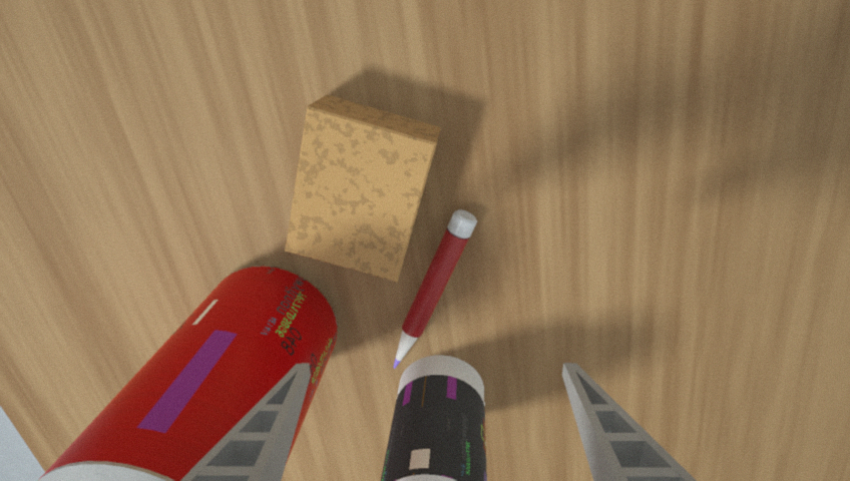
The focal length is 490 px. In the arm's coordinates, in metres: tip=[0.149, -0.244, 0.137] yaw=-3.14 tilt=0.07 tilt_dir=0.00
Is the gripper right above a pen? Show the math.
Pen: pixel (435, 280)
Going straight down, the gripper lands at: (446, 259)
Offset right in the picture ≈ -0.005 m
Offset up in the picture ≈ -0.011 m
Picture right, in the arm's axes = (cos(yaw), sin(yaw)) = (cos(-3.14), sin(-3.14)) = (-1.000, -0.002)
Picture up, in the arm's axes = (-sin(yaw), cos(yaw)) = (0.002, -1.000)
Move = offset right * picture right + offset up * picture up = -0.005 * (-1.000, -0.002) + (-0.011) * (0.002, -1.000) = (0.005, 0.011) m
Target = tip + move = (0.149, -0.244) + (0.005, 0.011) = (0.154, -0.233) m
Distance to move = sqrt(0.005^2 + 0.011^2) = 0.012 m
Lined up (within 0.02 m)? 0.012 < 0.02, so yes
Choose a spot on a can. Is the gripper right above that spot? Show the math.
Can: pixel (206, 379)
Going straight down, the gripper lands at: (446, 259)
Offset right in the picture ≈ -0.077 m
Offset up in the picture ≈ -0.011 m
Picture right, in the arm's axes = (cos(yaw), sin(yaw)) = (cos(-3.14), sin(-3.14)) = (-1.000, -0.002)
Picture up, in the arm's axes = (-sin(yaw), cos(yaw)) = (0.002, -1.000)
Move = offset right * picture right + offset up * picture up = -0.077 * (-1.000, -0.002) + (-0.011) * (0.002, -1.000) = (0.077, 0.011) m
Target = tip + move = (0.149, -0.244) + (0.077, 0.011) = (0.226, -0.233) m
Distance to move = sqrt(0.077^2 + 0.011^2) = 0.078 m
Lined up (within 0.02 m)? 0.078 >= 0.02, so no
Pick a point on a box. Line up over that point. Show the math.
Box: pixel (359, 185)
Going straight down, the gripper lands at: (446, 259)
Offset right in the picture ≈ -0.033 m
Offset up in the picture ≈ 0.040 m
Picture right, in the arm's axes = (cos(yaw), sin(yaw)) = (cos(-3.14), sin(-3.14)) = (-1.000, -0.002)
Picture up, in the arm's axes = (-sin(yaw), cos(yaw)) = (0.002, -1.000)
Move = offset right * picture right + offset up * picture up = -0.033 * (-1.000, -0.002) + 0.040 * (0.002, -1.000) = (0.033, -0.040) m
Target = tip + move = (0.149, -0.244) + (0.033, -0.040) = (0.182, -0.284) m
Distance to move = sqrt(0.033^2 + (-0.040)^2) = 0.052 m
Lined up before moving (within 0.02 m)? 0.052 >= 0.02, so no
